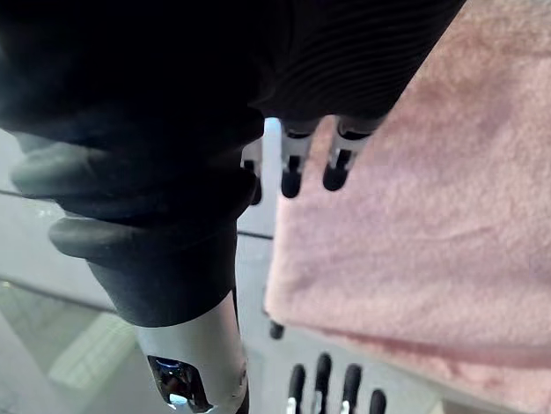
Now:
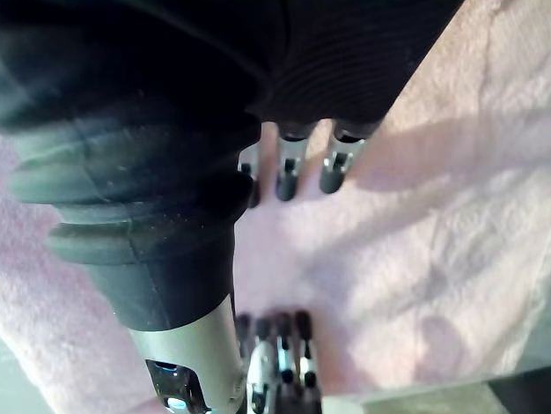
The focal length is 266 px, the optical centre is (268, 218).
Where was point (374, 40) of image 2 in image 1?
on the gripper
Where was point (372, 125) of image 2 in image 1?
on the gripper
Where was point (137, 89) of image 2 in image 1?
on the gripper
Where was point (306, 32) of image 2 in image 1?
on the gripper
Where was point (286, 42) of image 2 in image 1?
on the gripper
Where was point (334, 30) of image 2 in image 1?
on the gripper
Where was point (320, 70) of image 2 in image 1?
on the gripper
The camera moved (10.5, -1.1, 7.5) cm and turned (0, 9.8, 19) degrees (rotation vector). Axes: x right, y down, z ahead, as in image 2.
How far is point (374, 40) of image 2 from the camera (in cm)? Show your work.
In image 1: it moves with the camera, so can't triangulate
Depth ≈ 6.7 cm
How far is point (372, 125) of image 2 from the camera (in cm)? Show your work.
In image 1: it moves with the camera, so can't triangulate
Depth ≈ 9.9 cm
